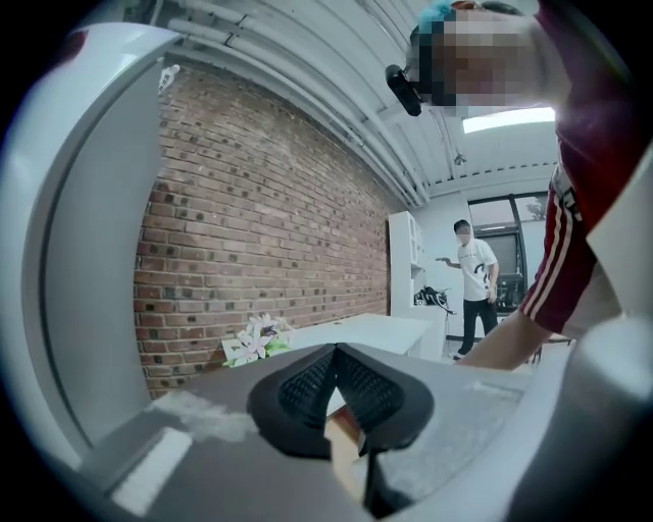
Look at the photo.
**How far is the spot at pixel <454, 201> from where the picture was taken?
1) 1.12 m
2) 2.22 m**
2) 2.22 m

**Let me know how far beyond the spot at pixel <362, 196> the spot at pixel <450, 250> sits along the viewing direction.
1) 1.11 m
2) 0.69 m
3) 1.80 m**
2) 0.69 m

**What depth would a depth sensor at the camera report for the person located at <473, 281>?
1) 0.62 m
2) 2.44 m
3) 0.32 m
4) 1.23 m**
4) 1.23 m

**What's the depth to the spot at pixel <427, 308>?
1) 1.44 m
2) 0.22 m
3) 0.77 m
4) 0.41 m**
1) 1.44 m

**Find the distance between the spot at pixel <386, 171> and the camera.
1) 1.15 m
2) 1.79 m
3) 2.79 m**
2) 1.79 m

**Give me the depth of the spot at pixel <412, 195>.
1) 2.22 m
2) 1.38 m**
1) 2.22 m

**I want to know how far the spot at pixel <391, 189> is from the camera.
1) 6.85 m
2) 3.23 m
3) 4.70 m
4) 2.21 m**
4) 2.21 m

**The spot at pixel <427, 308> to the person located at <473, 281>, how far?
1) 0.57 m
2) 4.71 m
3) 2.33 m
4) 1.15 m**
1) 0.57 m

